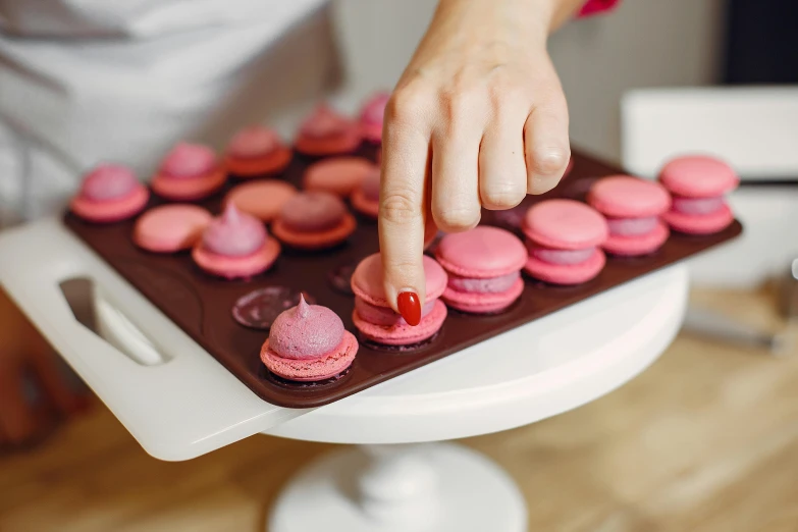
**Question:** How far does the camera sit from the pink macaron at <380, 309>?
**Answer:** about 60.4 centimeters

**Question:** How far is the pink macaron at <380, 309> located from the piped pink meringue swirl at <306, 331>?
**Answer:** about 4.2 centimeters

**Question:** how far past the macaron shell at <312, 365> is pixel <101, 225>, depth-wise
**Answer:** about 15.9 centimeters

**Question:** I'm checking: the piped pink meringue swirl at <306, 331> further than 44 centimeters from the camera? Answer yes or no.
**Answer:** yes

